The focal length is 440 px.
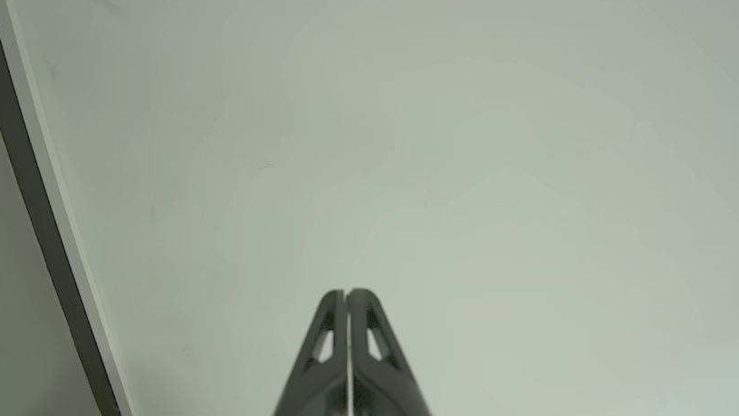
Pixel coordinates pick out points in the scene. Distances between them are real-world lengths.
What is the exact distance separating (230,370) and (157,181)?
36.2cm

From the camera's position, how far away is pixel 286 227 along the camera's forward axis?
661 mm

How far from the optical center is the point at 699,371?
2.543 ft

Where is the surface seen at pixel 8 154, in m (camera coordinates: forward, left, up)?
(0.597, 0.513, 0.079)

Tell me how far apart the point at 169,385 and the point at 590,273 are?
2.489ft

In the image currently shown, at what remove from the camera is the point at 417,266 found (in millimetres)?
692

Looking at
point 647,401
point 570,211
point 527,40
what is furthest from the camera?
point 647,401

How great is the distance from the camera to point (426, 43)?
578mm

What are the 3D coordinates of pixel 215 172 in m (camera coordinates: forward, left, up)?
(0.626, 0.218, 0.050)

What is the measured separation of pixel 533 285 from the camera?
709mm

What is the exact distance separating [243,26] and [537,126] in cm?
39.9

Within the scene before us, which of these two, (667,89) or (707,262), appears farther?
(707,262)

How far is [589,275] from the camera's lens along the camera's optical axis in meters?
0.703

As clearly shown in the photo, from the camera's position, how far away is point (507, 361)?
0.765m

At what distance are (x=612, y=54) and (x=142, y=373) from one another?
2.923ft

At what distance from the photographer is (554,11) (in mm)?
570

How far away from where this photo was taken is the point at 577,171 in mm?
642

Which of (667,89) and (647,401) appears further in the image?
(647,401)

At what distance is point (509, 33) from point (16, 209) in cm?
71.8

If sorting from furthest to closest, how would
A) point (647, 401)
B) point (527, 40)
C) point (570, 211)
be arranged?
point (647, 401)
point (570, 211)
point (527, 40)

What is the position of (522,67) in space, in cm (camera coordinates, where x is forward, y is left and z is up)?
(59.2, -19.1, 17.4)

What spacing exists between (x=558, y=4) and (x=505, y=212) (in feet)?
0.872

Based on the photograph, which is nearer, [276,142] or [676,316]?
[276,142]
